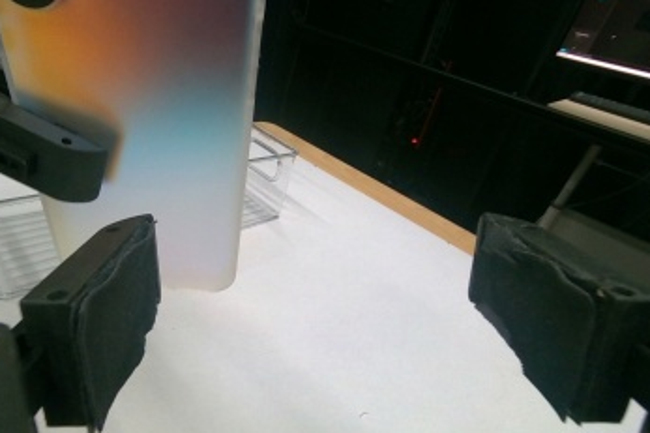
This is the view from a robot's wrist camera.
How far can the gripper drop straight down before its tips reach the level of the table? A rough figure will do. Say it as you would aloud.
sixteen centimetres
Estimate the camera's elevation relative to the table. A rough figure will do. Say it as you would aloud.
twenty-two centimetres
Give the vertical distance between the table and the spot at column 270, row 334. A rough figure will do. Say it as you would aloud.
zero centimetres
